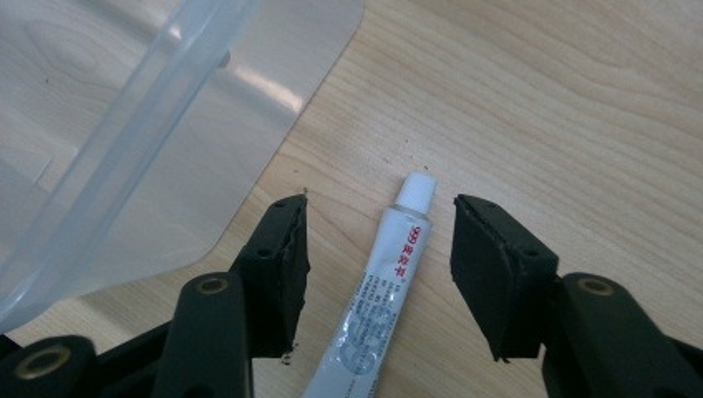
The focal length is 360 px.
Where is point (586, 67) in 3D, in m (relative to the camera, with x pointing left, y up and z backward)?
(-0.111, 0.062, -0.167)

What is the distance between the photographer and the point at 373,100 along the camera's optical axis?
0.171 metres

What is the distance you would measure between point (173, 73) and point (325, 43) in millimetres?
76

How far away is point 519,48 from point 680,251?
117 millimetres

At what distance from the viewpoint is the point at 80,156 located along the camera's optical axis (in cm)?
17.4

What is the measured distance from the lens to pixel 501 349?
0.075 metres

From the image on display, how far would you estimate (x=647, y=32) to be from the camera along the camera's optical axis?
167 mm

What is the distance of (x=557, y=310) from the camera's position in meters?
0.068

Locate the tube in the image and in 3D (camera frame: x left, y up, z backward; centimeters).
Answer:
[382, 297], at (-1.3, -4.0, -14.9)

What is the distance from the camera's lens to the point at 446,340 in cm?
16.2

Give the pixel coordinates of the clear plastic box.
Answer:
[125,141]

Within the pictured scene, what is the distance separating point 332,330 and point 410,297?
0.127ft

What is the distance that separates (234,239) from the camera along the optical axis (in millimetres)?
169

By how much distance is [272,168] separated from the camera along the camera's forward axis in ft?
0.560

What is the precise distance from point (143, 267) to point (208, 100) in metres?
0.085

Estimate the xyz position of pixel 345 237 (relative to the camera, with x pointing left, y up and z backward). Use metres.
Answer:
(0.002, -0.018, -0.167)
